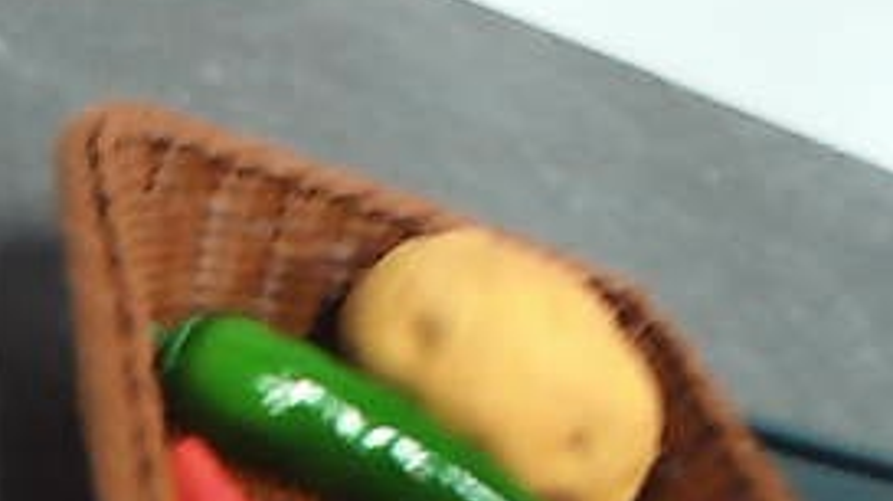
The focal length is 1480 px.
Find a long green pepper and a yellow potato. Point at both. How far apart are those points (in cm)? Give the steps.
Long green pepper: at (289, 410), depth ≈ 35.9 cm
Yellow potato: at (492, 332), depth ≈ 37.4 cm
Difference across the image ≈ 5.5 cm
Depth difference = 37.4 − 35.9 = 1.5 cm
Total distance = √(difference across the image² + depth difference²) = √(5.5² + 1.5²) = 5.7 cm
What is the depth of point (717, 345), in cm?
60.9
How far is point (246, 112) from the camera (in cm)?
57.5
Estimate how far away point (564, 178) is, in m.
0.679
